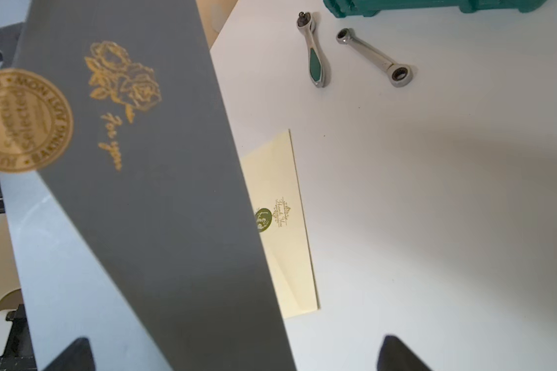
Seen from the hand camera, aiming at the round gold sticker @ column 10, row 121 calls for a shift up.
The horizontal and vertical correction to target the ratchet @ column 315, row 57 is 11.1 cm right and 1.6 cm up.
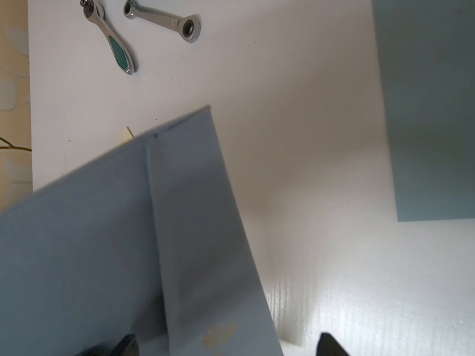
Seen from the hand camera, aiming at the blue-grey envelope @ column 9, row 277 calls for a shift up.
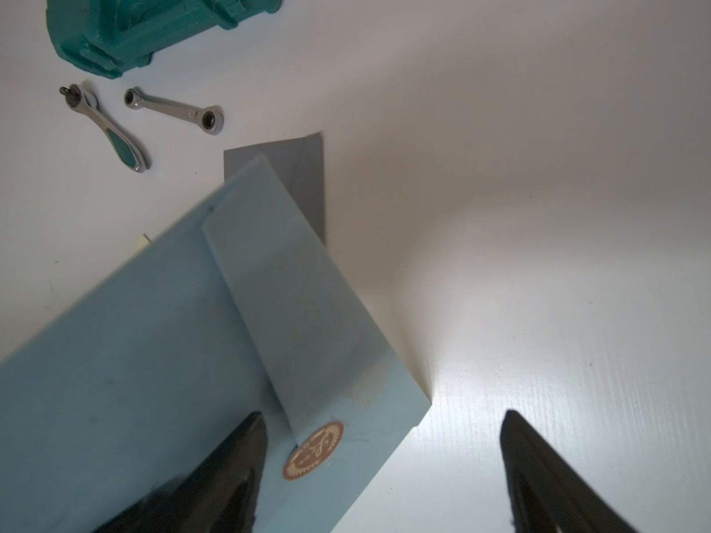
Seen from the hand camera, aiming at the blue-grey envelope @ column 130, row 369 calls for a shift up.
